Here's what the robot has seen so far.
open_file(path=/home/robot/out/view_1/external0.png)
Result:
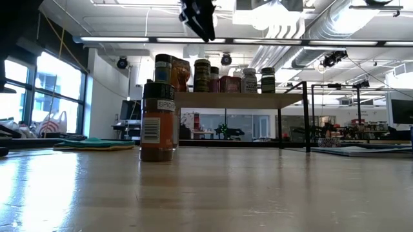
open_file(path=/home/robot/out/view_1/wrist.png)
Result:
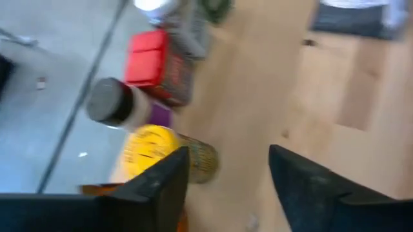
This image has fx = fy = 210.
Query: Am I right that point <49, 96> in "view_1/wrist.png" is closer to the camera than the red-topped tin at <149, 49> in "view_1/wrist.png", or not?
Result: Nope
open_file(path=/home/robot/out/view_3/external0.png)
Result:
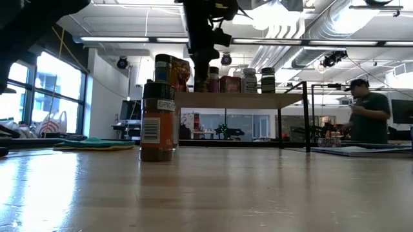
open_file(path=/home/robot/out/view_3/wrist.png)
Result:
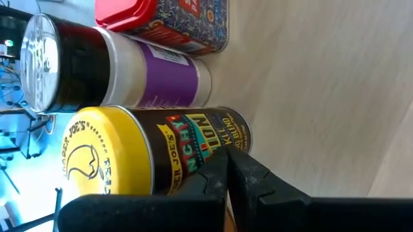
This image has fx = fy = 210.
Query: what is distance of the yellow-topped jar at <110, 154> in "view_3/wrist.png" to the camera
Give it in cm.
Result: The yellow-topped jar at <110, 154> in "view_3/wrist.png" sits about 6.7 cm away.
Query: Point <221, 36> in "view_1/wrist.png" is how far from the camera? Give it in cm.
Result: Somewhere near 28.6 cm.
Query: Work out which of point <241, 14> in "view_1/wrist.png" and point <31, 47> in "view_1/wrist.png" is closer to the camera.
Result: The closer one is point <241, 14> in "view_1/wrist.png".
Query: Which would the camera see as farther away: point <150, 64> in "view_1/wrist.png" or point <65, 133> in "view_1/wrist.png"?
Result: Point <65, 133> in "view_1/wrist.png" is more distant.
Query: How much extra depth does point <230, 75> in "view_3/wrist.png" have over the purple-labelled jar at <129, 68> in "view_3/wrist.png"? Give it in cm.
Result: 5.8 cm more distance.
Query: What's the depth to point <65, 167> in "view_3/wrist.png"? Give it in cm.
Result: Depth: 8.2 cm.
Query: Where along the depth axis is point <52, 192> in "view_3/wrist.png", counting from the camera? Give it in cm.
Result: Depth: 245.6 cm.
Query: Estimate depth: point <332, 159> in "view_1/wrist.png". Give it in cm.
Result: Point <332, 159> in "view_1/wrist.png" sits about 33.3 cm away.
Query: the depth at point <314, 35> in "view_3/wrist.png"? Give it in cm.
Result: The camera is 12.5 cm from point <314, 35> in "view_3/wrist.png".
